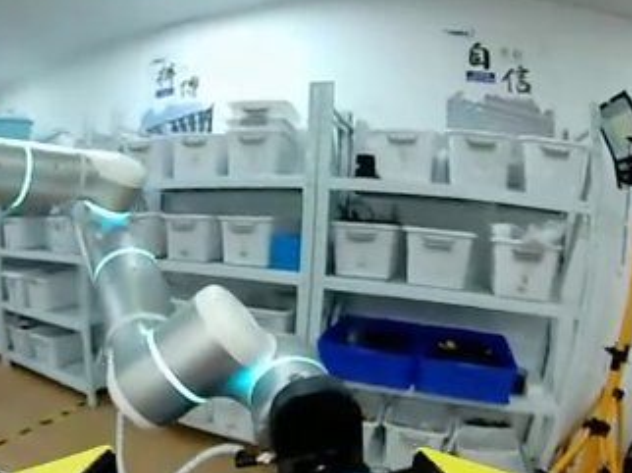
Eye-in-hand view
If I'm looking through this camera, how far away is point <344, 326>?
206 centimeters
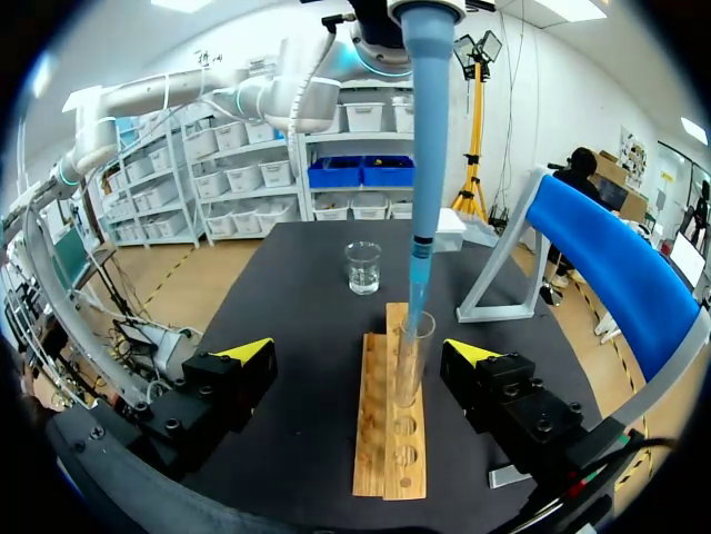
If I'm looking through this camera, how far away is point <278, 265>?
54 centimeters
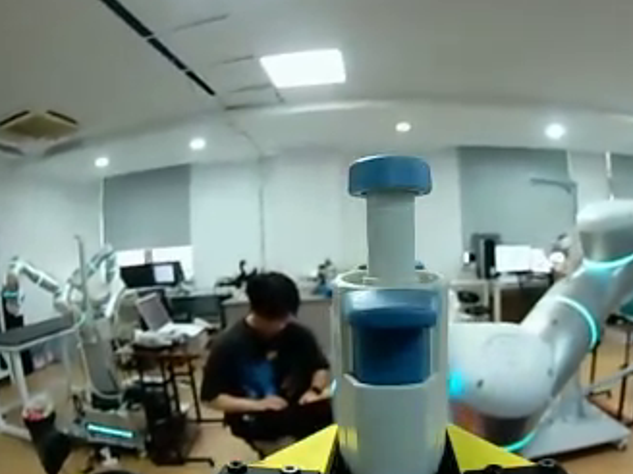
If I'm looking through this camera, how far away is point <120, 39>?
223 centimeters
